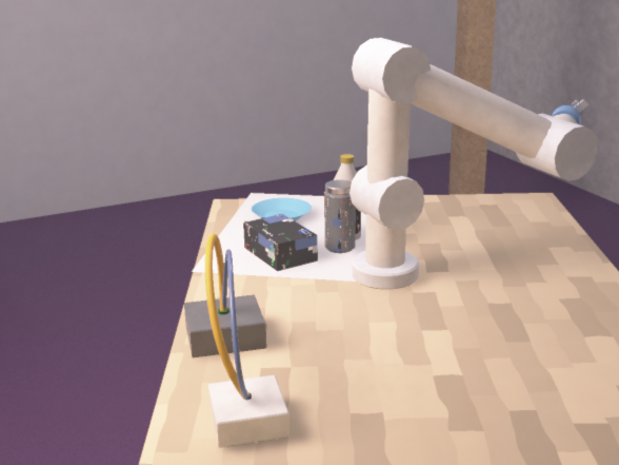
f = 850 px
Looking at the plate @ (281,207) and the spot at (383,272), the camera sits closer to the spot at (383,272).
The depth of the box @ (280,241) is 1.77 m.
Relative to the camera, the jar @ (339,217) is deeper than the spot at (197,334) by 0.39 m.
